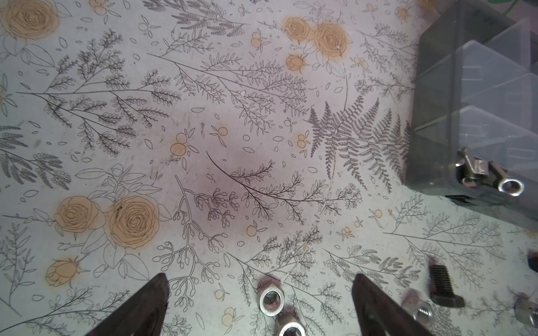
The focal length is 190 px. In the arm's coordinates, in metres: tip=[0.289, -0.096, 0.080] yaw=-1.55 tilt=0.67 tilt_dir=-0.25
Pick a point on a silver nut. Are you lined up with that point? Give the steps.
Silver nut: pixel (269, 291)
Going straight down, the gripper lands at: (242, 253)
Gap right in the picture ≈ 0.022 m
Gap up in the picture ≈ -0.026 m
Picture right, in the arm's axes = (cos(yaw), sin(yaw)) = (cos(-1.55), sin(-1.55)) = (0.021, -1.000)
Picture up, in the arm's axes = (-sin(yaw), cos(yaw)) = (1.000, 0.021)
Move = gap right · picture right + gap up · picture up = 0.022 · (0.021, -1.000) + (-0.026) · (1.000, 0.021) = (-0.026, -0.023) m
Goal = tip + move = (0.289, -0.096) + (-0.026, -0.023) = (0.263, -0.119) m
Length of the move = √((-0.026)² + (-0.023)²) = 0.035 m
Lined up (within 0.02 m)? 0.035 ≥ 0.02, so no
